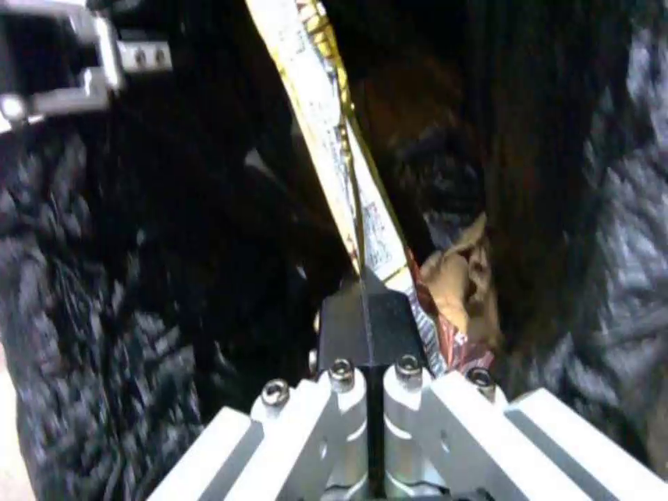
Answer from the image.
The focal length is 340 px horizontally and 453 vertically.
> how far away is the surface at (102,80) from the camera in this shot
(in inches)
6.8 in.
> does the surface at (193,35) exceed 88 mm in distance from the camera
Yes
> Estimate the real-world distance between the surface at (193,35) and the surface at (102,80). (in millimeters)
approx 59 mm
